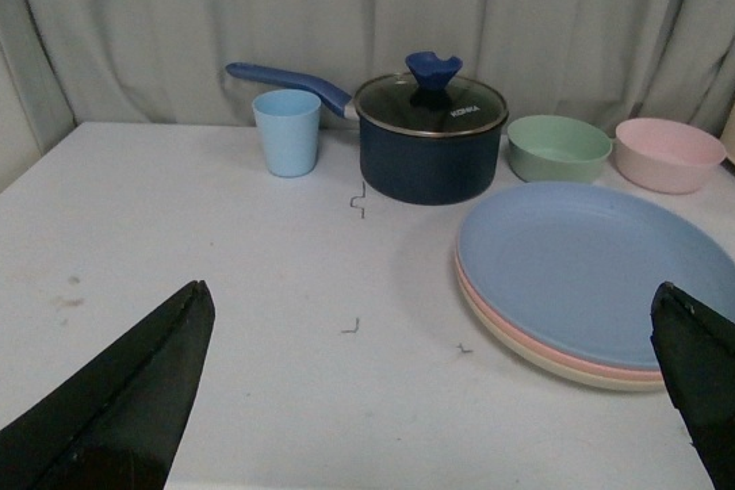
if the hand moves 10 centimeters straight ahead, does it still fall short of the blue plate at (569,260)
yep

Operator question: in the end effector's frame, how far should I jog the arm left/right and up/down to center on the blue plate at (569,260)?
right: 17.1 centimeters; down: 24.4 centimeters

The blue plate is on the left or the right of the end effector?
right

